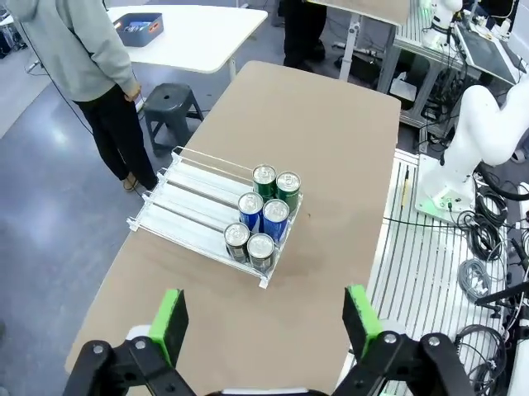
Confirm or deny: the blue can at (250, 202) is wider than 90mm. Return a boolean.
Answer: False
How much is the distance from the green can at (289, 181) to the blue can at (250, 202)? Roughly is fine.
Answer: 93mm
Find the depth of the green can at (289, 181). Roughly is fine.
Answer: 617mm
